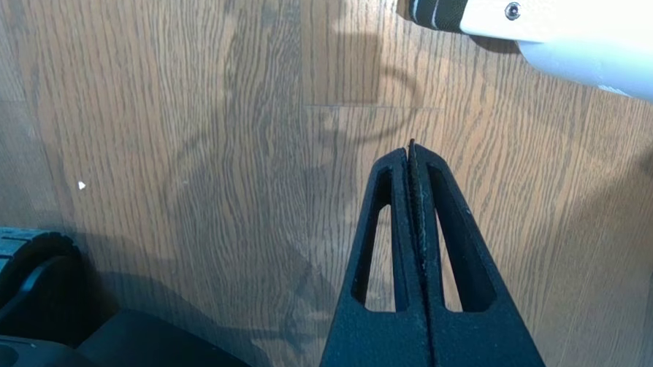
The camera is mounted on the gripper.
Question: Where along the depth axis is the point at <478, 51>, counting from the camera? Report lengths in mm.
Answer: Depth: 384 millimeters.

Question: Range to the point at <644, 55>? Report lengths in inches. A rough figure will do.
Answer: 8 inches from the camera.

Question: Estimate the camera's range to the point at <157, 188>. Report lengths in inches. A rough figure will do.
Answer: I'd estimate 18 inches.

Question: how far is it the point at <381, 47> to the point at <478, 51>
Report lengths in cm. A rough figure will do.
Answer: My estimate is 8 centimeters.

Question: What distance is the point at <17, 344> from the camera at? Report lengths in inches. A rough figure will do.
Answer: Maybe 13 inches.

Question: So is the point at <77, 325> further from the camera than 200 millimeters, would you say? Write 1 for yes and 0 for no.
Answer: 1

